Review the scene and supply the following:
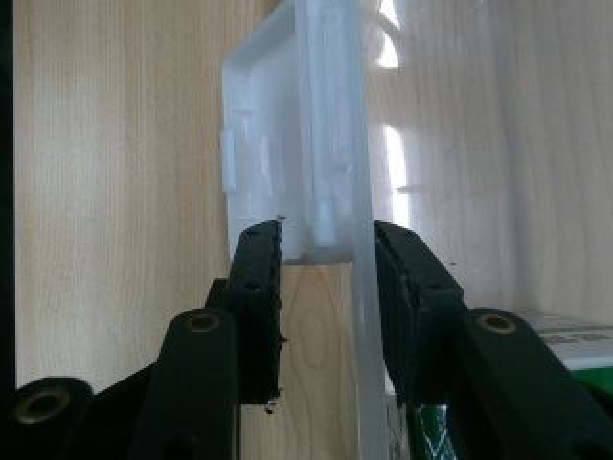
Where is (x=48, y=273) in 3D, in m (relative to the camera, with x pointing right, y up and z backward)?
(-0.114, -0.019, -0.179)

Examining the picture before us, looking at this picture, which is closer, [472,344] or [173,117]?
[472,344]

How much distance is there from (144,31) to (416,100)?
0.419ft

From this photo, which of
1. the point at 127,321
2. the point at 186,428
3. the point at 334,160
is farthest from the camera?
the point at 127,321

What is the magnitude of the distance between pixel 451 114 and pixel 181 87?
12.1 centimetres

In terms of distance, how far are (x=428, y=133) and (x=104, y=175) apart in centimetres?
14.5

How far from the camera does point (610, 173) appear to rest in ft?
0.605

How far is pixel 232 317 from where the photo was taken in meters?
0.071

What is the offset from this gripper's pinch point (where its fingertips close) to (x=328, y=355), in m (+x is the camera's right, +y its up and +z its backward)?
(0.005, -0.047, -0.065)

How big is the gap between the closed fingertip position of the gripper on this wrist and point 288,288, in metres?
0.071

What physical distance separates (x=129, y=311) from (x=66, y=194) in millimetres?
60

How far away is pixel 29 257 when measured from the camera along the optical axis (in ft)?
0.588

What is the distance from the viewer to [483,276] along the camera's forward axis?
0.180 m

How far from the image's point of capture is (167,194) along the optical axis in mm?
182

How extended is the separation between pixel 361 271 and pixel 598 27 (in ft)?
0.626

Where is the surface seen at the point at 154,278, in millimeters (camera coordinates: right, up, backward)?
(-67, -21, -179)

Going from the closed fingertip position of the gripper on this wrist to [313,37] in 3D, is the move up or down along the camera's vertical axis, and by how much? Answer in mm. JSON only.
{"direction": "up", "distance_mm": 47}

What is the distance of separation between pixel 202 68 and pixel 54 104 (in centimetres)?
7.0

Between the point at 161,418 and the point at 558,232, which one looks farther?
the point at 558,232

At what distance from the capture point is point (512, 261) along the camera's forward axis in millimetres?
181

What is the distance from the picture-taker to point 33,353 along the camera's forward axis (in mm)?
176

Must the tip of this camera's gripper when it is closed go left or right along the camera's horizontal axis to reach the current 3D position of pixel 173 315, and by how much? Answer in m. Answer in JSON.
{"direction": "left", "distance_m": 0.062}

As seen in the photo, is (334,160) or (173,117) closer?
(334,160)

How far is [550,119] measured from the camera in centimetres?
18.6

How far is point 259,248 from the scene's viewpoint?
91 millimetres

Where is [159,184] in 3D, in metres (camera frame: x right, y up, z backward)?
(-0.065, 0.020, -0.183)

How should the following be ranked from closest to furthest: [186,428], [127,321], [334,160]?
[186,428]
[334,160]
[127,321]
